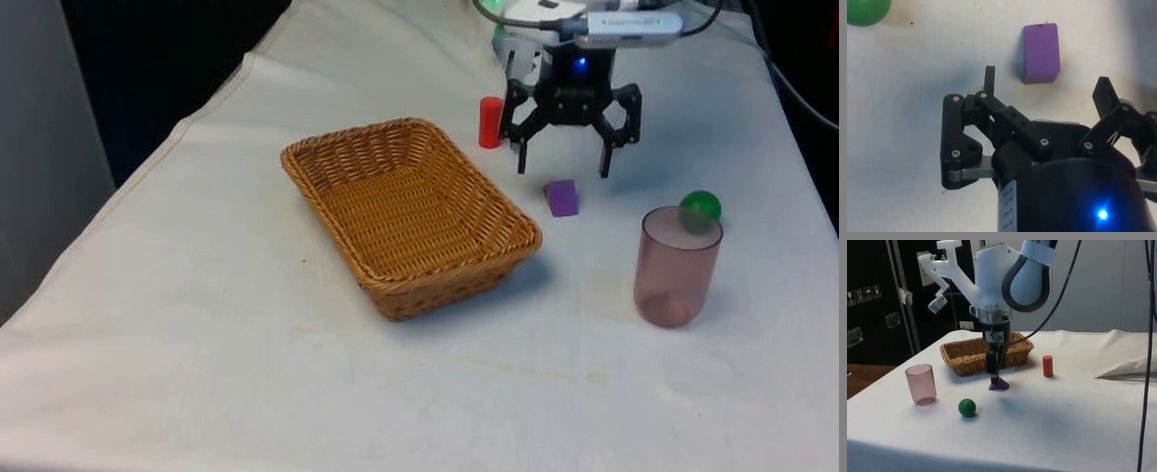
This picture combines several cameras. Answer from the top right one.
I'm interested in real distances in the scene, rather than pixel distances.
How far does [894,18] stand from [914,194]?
22.6cm

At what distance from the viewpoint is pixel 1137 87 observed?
0.971ft

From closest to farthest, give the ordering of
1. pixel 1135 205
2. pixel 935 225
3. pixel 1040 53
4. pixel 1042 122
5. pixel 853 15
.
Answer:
pixel 1135 205 < pixel 1042 122 < pixel 853 15 < pixel 1040 53 < pixel 935 225

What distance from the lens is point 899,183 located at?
365mm

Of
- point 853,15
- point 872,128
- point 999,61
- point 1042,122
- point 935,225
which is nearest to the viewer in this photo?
point 1042,122

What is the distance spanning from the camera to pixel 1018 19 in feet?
0.815

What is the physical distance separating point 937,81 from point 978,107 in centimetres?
12.0

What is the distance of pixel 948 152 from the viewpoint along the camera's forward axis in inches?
5.57

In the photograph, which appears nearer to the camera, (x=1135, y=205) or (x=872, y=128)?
(x=1135, y=205)

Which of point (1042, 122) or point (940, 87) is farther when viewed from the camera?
point (940, 87)

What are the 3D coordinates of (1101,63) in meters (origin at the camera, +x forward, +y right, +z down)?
(0.277, 0.092, -0.054)

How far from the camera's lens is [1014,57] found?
270mm

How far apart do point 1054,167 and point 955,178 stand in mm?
51

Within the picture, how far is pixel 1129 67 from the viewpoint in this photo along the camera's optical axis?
28.2 cm

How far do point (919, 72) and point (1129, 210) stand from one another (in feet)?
0.732

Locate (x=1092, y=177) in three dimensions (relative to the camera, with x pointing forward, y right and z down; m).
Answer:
(0.112, 0.034, 0.021)

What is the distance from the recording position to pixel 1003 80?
0.283 meters

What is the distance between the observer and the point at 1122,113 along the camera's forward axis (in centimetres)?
15.7

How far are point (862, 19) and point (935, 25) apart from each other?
59 millimetres

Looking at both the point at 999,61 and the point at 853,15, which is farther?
the point at 999,61

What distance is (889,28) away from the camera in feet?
0.815

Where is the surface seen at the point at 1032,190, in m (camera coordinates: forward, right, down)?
(0.112, 0.011, 0.026)

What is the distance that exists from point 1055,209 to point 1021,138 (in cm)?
4.7
